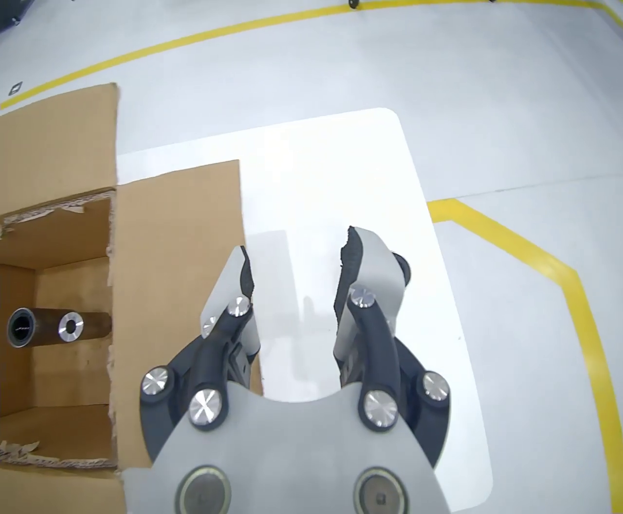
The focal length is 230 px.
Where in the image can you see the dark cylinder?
[21,327]

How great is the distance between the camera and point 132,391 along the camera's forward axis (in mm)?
163

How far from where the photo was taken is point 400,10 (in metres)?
1.365

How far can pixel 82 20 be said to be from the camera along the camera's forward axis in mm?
1697

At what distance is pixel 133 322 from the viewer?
0.175 meters

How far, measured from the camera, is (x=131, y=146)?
1232mm

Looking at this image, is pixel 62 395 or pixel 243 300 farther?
pixel 62 395

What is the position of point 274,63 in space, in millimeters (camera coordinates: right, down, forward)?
(-162, -1086, 1320)

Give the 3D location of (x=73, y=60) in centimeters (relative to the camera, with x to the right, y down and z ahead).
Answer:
(-169.2, -139.2, 152.6)

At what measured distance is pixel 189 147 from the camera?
1.340 ft

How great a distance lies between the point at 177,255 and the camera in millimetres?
183

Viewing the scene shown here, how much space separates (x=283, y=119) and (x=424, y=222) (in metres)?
1.096

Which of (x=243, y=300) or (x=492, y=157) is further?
(x=492, y=157)

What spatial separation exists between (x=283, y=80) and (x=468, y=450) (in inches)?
63.12

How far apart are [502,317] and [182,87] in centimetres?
197.4

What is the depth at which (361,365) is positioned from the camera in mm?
73

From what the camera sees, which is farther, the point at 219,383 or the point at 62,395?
the point at 62,395

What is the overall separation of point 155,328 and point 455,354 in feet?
1.137
